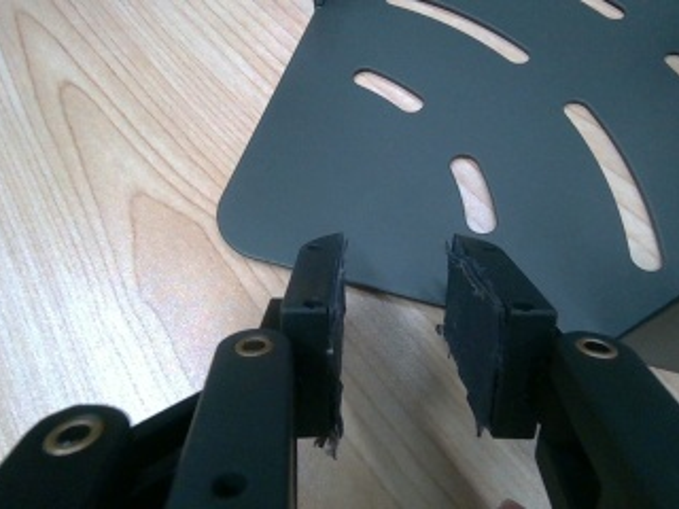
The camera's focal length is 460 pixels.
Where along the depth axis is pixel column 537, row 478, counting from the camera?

0.095 m

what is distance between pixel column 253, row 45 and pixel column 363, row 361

0.117 m

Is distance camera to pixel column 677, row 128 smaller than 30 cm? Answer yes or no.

yes

